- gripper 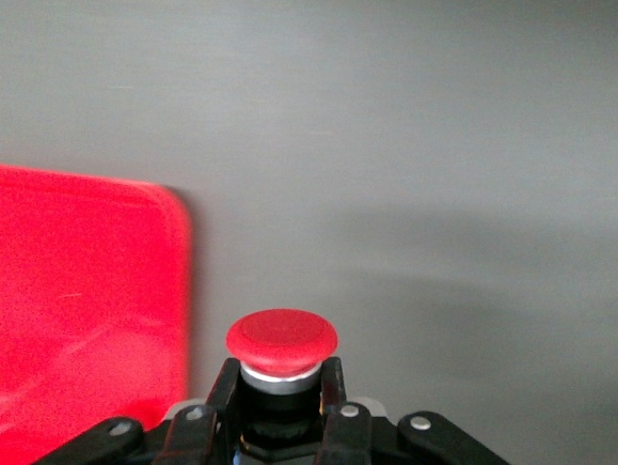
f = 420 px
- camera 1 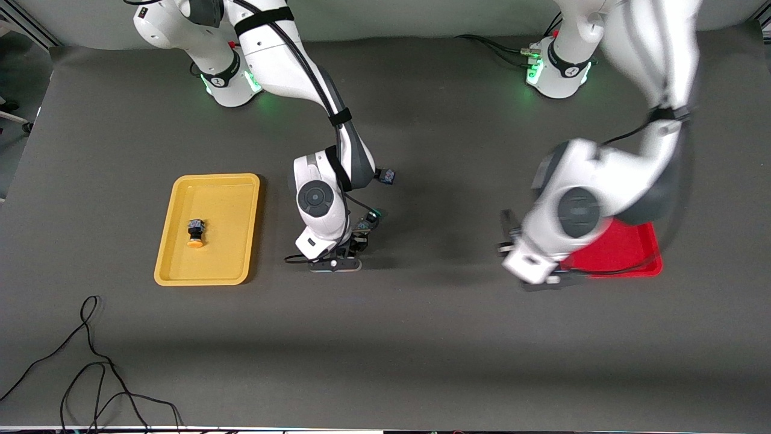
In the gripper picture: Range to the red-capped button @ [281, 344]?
5.4 inches
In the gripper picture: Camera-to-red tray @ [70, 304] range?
15.3 inches
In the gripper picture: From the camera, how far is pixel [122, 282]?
14.8 inches
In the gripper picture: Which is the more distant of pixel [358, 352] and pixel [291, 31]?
pixel [358, 352]
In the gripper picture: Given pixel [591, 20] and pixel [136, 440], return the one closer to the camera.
pixel [136, 440]
